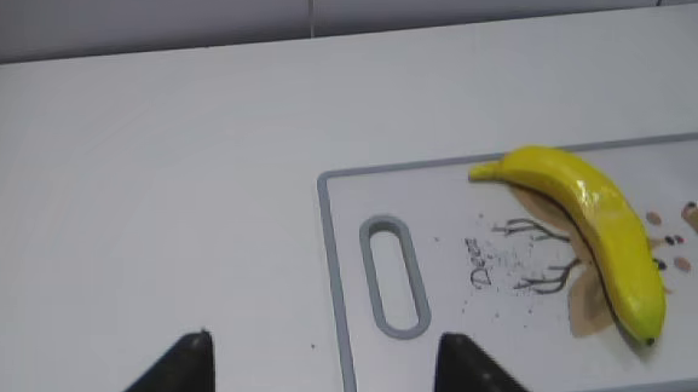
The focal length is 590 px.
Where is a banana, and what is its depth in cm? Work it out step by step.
Pixel: (610, 226)
Edge pixels: (511, 152), (664, 300)
Span in the image = √((664 − 511)² + (300 − 152)²) = 213 px
Real span ≈ 16.3 cm
Distance = focal length × real span ÷ span in the image = 590 × 16.3 ÷ 213 = 45.2 cm
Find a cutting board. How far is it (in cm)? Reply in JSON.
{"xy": [436, 253], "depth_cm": 46.5}
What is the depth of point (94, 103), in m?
0.62
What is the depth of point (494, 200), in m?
0.50
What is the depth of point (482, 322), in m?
0.42
